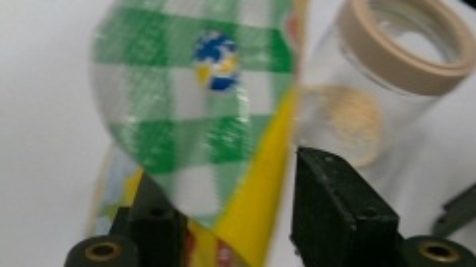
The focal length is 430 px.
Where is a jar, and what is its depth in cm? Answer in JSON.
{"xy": [393, 56], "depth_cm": 21.9}
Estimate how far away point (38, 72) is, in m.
0.27
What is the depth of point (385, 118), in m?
0.25
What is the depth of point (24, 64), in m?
0.27
